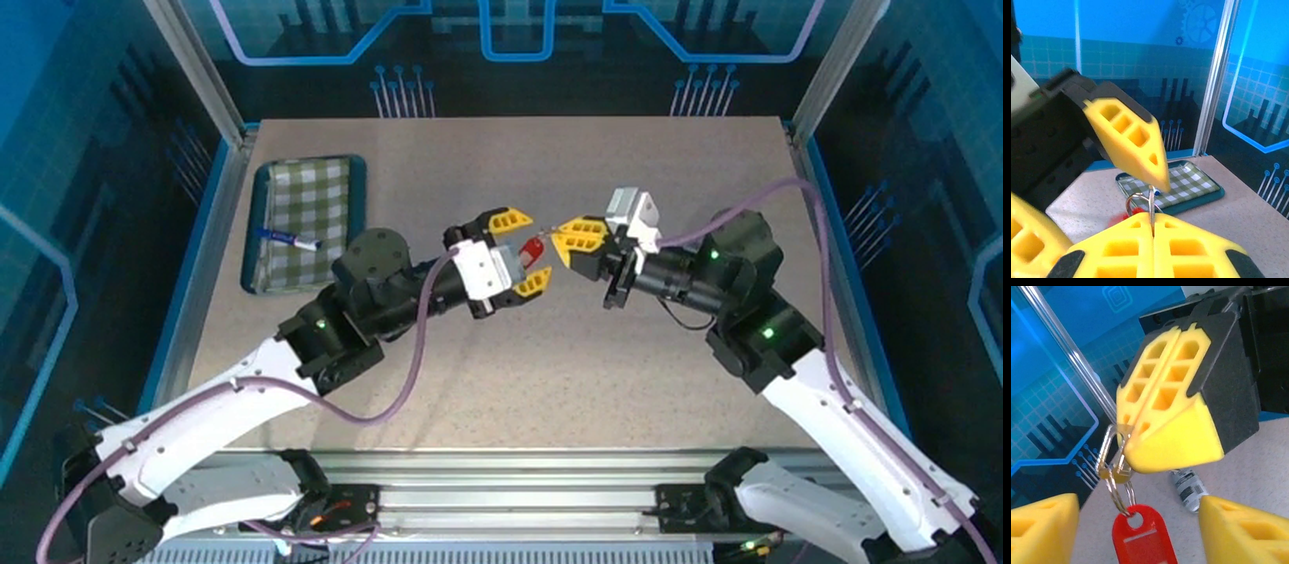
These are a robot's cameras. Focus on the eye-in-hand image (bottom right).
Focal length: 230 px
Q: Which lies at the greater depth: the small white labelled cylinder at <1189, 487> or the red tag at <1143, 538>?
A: small white labelled cylinder
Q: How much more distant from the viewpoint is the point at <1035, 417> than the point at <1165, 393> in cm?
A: 56.0
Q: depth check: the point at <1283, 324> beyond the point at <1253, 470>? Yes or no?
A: No
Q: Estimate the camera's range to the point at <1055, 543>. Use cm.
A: 7.0
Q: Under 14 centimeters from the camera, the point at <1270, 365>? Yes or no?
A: Yes
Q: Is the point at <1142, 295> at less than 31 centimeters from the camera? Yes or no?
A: No
